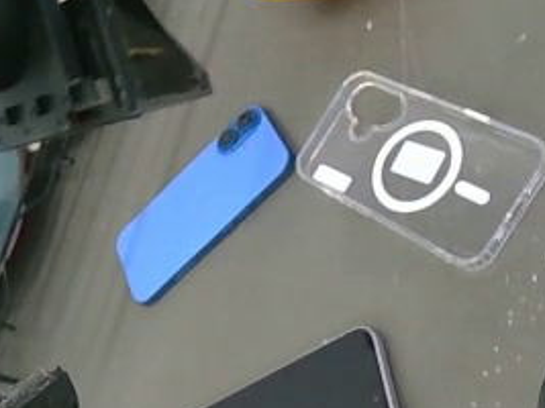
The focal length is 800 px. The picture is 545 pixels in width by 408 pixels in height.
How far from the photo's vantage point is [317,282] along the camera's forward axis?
1.501ft

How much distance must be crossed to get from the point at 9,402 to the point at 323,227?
359 mm

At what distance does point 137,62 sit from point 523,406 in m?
0.227

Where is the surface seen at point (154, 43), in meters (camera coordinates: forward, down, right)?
(0.369, -0.071, -0.052)

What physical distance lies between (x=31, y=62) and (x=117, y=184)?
0.992 ft

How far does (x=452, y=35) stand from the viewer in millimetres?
473

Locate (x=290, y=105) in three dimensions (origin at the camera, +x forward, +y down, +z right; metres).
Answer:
(0.538, -0.064, 0.013)

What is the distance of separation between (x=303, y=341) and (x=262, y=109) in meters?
0.173

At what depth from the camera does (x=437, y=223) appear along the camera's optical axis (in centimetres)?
42.2

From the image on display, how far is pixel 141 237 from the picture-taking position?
0.569 metres

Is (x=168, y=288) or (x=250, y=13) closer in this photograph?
(x=168, y=288)

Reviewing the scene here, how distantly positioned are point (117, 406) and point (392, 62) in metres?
0.281

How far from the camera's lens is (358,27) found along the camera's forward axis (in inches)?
20.82

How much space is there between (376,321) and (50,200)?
0.356 meters

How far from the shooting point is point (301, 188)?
1.633 ft

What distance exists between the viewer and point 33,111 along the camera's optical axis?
0.336 m

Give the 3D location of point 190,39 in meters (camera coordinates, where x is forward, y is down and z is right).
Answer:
(0.647, -0.127, -0.063)

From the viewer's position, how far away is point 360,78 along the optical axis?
0.502 m

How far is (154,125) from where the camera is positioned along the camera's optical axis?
0.629 meters
